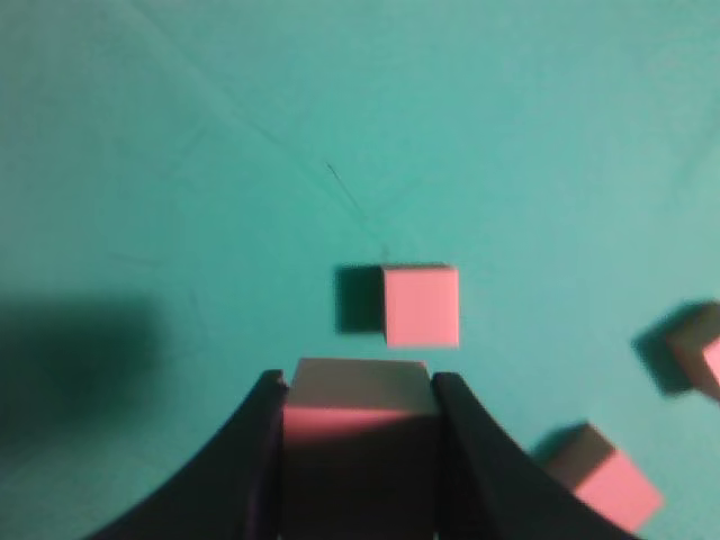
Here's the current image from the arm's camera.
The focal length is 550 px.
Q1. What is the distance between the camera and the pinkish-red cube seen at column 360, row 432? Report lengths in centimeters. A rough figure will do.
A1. 10

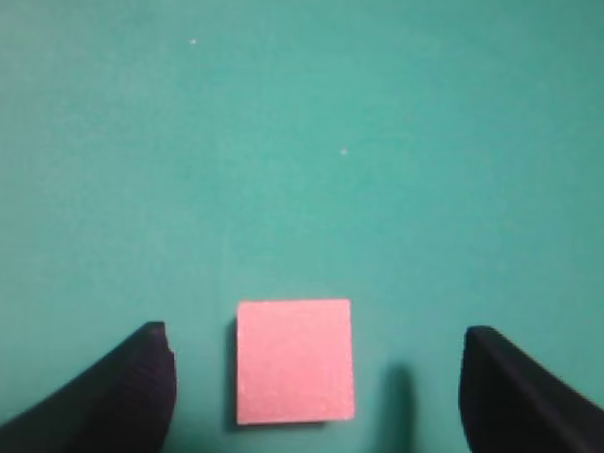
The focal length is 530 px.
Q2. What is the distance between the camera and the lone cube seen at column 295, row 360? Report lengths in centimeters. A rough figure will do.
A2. 15

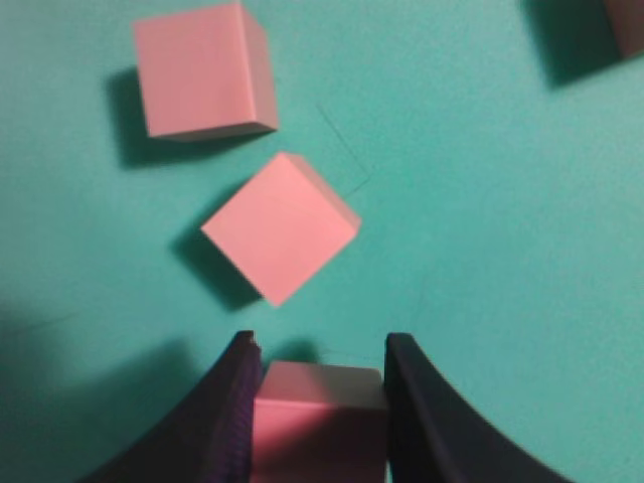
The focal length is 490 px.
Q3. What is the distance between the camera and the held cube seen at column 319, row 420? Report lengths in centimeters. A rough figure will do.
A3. 10

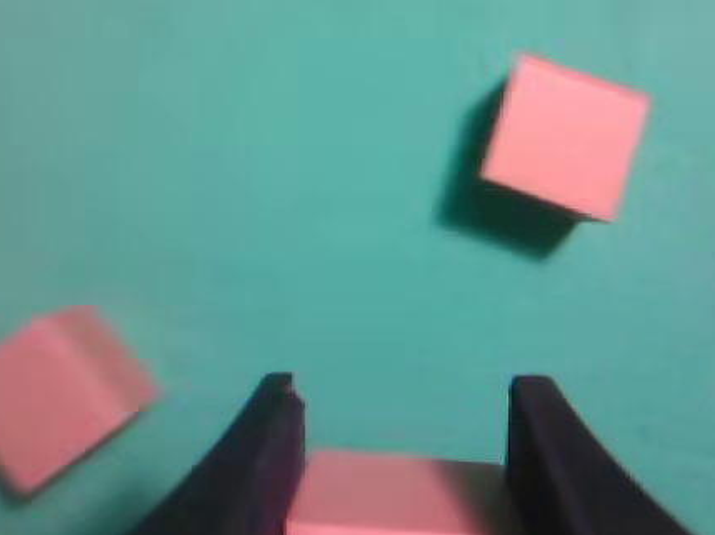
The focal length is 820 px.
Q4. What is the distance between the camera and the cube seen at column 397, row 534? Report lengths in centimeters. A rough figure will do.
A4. 10

